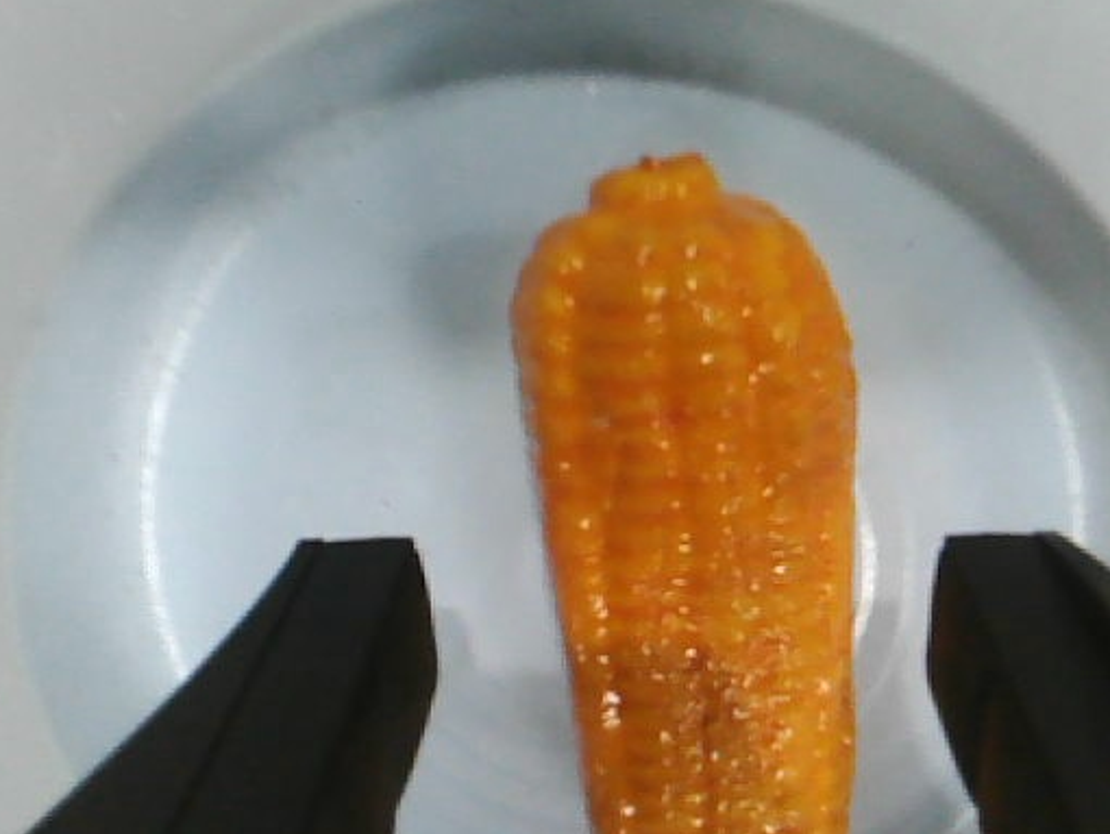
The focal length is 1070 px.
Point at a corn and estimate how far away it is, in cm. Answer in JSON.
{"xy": [684, 345], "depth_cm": 12.9}
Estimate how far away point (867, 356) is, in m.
0.173
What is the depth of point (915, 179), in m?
0.166
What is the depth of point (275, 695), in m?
0.086
